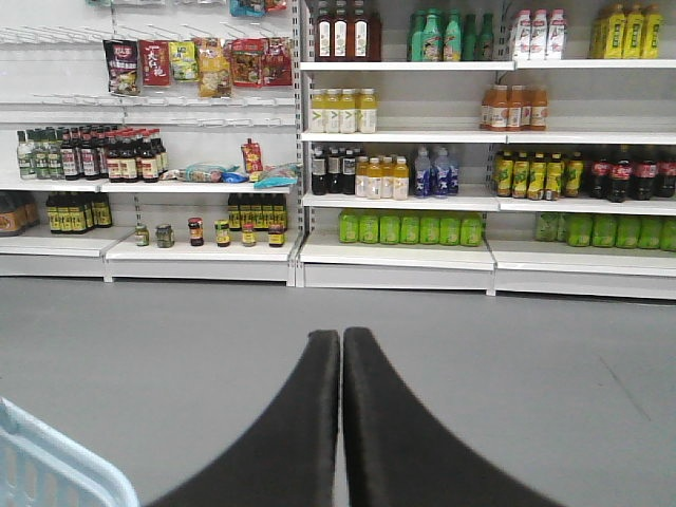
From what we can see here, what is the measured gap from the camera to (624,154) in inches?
90.12

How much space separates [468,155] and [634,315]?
0.994 metres

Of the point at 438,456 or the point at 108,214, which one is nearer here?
the point at 438,456

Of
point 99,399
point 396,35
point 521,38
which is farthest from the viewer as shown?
point 396,35

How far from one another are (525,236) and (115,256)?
1.968m

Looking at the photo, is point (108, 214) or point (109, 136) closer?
point (109, 136)

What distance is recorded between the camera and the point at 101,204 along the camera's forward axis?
9.024 ft

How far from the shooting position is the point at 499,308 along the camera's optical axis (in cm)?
221.8

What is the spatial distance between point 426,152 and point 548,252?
0.728 m

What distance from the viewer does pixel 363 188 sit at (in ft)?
7.734

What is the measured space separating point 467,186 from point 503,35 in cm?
69.3

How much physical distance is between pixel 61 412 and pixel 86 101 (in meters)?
1.637

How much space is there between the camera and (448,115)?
97.73 inches

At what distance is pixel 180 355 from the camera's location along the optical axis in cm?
190.6

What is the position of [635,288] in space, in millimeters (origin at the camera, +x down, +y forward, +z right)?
(223, 2251, 1281)

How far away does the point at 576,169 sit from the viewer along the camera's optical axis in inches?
90.41

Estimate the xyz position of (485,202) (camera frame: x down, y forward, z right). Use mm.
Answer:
(-152, 2296, 657)

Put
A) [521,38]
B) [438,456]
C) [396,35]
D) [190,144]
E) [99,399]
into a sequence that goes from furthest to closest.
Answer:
[190,144] → [396,35] → [521,38] → [99,399] → [438,456]

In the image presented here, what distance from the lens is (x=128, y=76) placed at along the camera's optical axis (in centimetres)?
254.4

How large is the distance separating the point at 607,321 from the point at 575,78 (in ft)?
3.533

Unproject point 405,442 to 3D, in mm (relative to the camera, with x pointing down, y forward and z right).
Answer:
(29, 74, 10)

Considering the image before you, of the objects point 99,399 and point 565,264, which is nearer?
point 99,399

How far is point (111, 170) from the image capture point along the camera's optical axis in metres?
2.451
